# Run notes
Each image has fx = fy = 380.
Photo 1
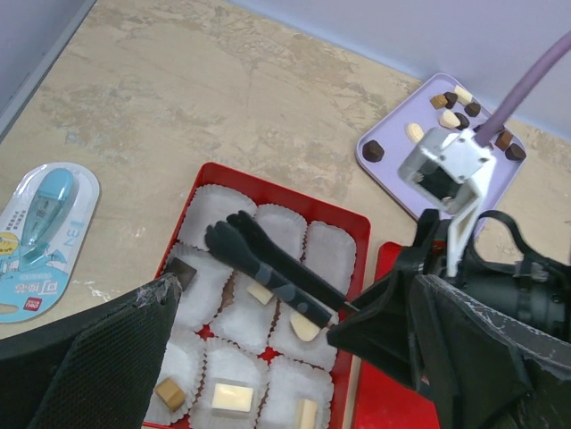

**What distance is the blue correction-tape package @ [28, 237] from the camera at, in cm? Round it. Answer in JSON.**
{"result_cm": 38}

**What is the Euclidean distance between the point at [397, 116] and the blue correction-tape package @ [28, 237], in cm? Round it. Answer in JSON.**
{"result_cm": 51}

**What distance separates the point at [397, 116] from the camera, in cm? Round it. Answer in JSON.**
{"result_cm": 60}

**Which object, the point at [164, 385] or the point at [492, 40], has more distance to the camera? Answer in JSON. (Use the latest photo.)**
{"result": "point at [492, 40]"}

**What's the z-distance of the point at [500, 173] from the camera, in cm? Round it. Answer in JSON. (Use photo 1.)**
{"result_cm": 62}

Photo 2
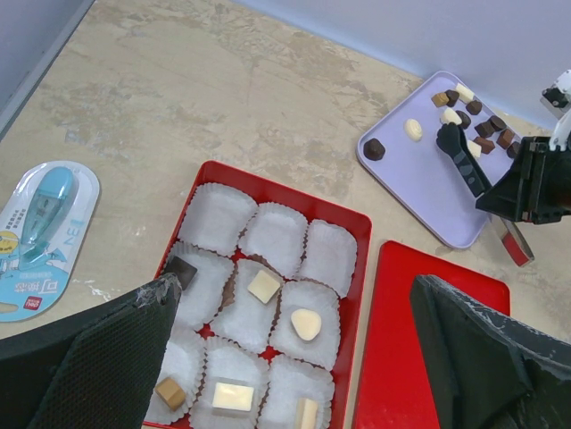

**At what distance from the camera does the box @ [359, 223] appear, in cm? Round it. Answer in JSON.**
{"result_cm": 45}

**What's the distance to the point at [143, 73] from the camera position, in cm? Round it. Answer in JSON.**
{"result_cm": 51}

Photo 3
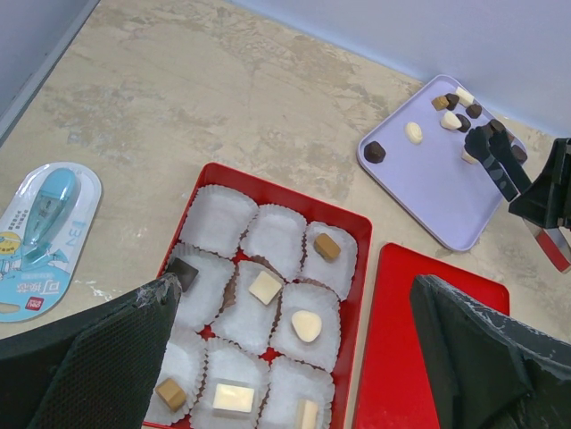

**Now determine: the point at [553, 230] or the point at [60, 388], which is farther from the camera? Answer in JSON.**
{"result": "point at [553, 230]"}

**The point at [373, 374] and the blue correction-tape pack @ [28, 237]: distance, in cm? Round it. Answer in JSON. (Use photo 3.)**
{"result_cm": 37}

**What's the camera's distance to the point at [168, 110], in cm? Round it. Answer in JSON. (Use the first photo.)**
{"result_cm": 50}

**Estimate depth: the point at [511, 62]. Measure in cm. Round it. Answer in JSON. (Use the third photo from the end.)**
{"result_cm": 62}

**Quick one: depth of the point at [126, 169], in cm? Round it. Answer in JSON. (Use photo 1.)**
{"result_cm": 45}

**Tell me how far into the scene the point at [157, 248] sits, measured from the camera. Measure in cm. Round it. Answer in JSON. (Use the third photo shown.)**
{"result_cm": 42}

